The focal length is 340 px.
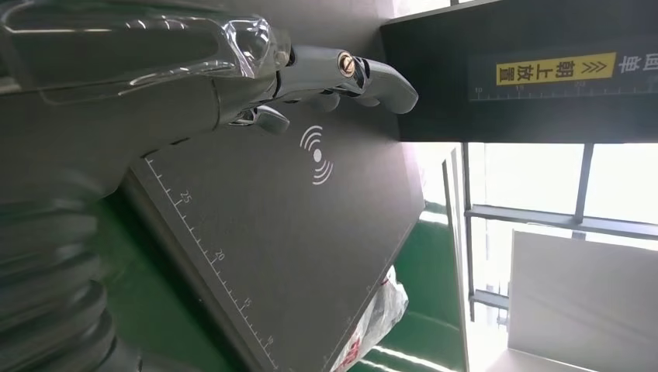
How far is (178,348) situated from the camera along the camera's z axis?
23.3cm
